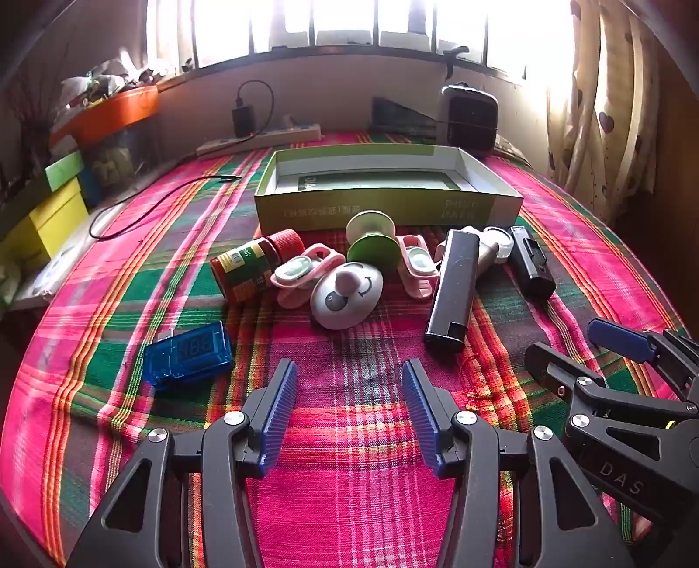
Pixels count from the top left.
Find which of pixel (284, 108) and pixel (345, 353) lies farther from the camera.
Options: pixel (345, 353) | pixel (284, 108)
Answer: pixel (284, 108)
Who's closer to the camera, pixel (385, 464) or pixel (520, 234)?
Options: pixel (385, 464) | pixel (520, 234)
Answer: pixel (385, 464)
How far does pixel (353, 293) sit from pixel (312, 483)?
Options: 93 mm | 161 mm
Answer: 93 mm
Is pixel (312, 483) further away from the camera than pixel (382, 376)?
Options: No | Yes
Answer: No
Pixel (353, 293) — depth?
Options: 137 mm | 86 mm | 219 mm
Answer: 137 mm
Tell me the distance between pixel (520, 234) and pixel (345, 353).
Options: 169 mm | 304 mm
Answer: 169 mm
